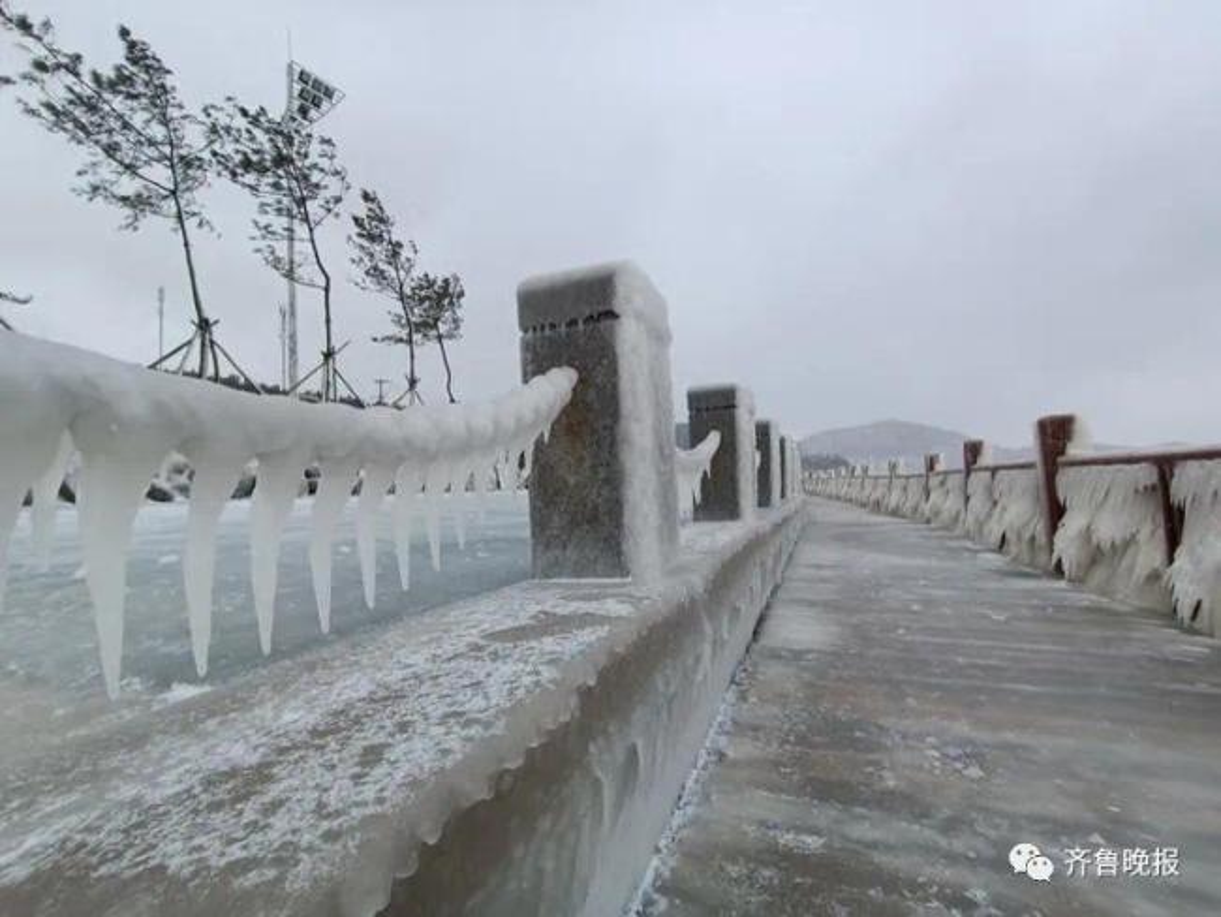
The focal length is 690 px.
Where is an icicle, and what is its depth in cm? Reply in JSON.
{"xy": [109, 543], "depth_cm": 105.2}
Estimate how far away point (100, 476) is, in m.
1.031
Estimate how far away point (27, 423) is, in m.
0.927
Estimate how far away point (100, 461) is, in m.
1.029
